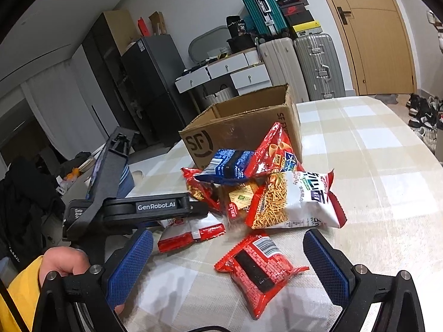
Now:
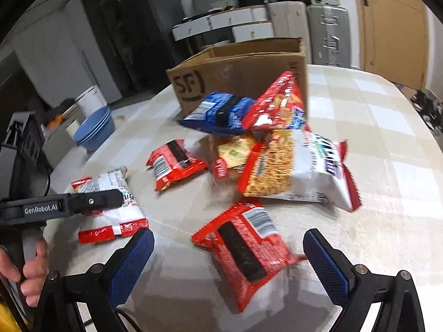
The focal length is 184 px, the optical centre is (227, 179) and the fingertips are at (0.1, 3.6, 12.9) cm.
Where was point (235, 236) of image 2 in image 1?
[247, 259]
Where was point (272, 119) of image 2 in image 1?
[268, 166]
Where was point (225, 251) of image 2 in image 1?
[240, 270]
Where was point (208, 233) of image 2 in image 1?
[227, 260]
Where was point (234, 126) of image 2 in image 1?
[239, 177]
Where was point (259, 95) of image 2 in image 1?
[256, 147]
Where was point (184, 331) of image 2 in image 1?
out of view
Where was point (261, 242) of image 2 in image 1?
[267, 260]
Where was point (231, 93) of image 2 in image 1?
[234, 148]
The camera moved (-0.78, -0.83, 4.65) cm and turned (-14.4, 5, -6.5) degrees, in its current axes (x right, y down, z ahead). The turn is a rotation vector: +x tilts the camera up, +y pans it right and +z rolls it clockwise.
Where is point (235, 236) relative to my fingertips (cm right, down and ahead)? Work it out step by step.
Match in image 1: (247, 259)
Lens distortion: too large to triangulate
Estimated depth: about 12.9 cm
Right of the camera = (x - centre x) * depth / focal length = (235 - 227) * 12.9 / 184 = 0.6 cm
Down from the camera = (y - centre y) * depth / focal length = (236 - 179) * 12.9 / 184 = 4.0 cm
From the fingertips = (right, down, depth) - fingertips = (0.6, 4.0, 12.9) - (0.1, 3.6, 12.9) = (0.5, 0.4, 0.0) cm
Between the fingers? yes
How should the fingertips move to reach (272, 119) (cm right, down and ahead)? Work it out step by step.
Match in image 1: (268, 166)
Lens distortion: too large to triangulate
Estimated depth: about 16.5 cm
Right of the camera: about 4.2 cm
Down from the camera: about -5.7 cm
From the fingertips = (right, down, depth) - fingertips = (4.2, -5.7, 16.5) - (0.1, 3.6, 12.9) = (4.1, -9.3, 3.6) cm
Between the fingers? no
